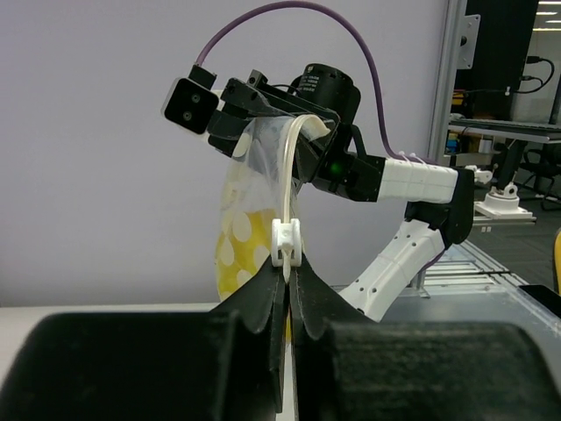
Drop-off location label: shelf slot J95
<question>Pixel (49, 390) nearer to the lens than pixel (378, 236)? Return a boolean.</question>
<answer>True</answer>
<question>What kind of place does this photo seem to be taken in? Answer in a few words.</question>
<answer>A robotics lab or workshop</answer>
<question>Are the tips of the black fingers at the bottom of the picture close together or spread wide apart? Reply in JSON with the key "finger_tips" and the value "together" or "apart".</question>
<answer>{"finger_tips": "together"}</answer>
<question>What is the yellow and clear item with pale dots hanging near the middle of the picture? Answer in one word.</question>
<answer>Bag</answer>
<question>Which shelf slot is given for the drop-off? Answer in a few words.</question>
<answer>Shelf slot J95</answer>
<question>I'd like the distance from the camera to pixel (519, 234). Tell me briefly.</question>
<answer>The camera is separated from pixel (519, 234) by 315 centimeters.</answer>
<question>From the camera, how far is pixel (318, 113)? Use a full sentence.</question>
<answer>The estimated depth of pixel (318, 113) from the camera is 28 centimeters.</answer>
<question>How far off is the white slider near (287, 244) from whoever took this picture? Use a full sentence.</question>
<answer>The picture puts the white slider near (287, 244) at a depth of 12 centimeters.</answer>
